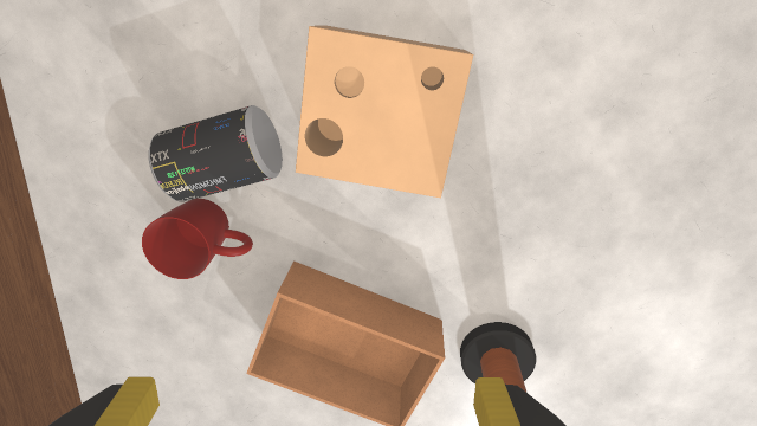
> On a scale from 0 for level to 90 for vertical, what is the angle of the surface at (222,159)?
About 0 deg
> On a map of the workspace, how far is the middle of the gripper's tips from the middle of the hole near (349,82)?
About 43 mm
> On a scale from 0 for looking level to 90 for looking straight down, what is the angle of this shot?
About 67 deg
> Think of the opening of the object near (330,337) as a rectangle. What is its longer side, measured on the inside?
About 186 mm
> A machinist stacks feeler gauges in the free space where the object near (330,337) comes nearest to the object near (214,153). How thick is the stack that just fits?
About 113 mm
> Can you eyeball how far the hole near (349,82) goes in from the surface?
About 7 mm
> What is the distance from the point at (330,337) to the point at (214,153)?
About 279 mm
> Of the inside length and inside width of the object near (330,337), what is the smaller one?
About 111 mm
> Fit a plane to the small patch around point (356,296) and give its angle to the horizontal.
About 90 deg
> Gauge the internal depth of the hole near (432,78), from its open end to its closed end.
About 30 mm
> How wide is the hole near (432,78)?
About 19 mm
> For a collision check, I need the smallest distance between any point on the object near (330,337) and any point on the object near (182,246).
About 49 mm
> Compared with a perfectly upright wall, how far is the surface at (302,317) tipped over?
About 90 deg
